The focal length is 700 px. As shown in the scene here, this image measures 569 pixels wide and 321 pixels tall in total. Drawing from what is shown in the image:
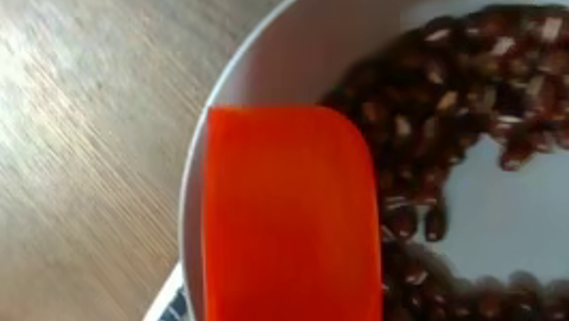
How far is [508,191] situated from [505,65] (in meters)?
0.029

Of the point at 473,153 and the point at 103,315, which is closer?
the point at 473,153

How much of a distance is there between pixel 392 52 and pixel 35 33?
18.2 cm

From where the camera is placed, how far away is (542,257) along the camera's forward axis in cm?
16.0

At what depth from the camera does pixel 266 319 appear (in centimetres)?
10.7

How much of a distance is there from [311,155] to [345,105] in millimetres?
51

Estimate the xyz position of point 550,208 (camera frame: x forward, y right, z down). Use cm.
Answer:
(15.8, 5.8, 1.1)

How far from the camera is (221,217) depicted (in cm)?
11.0

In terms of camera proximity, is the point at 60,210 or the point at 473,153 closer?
the point at 473,153

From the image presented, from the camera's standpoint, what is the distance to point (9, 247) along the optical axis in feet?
1.029

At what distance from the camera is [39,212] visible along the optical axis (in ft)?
0.987

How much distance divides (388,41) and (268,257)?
71 millimetres

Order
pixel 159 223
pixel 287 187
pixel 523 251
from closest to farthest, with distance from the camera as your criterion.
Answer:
pixel 287 187 → pixel 523 251 → pixel 159 223

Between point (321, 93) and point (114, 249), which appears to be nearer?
point (321, 93)

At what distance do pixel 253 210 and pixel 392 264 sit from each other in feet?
0.227

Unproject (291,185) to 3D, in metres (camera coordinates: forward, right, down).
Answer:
(0.115, 0.001, 0.004)

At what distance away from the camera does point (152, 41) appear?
26.0cm

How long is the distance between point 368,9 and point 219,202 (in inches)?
2.29

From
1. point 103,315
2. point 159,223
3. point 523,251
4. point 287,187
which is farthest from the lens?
point 103,315

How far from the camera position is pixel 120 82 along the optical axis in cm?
26.9

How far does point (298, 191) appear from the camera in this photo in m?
0.115

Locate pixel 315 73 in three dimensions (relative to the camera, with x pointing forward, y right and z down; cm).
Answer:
(15.9, 0.6, -1.9)

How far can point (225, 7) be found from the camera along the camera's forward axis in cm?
24.3
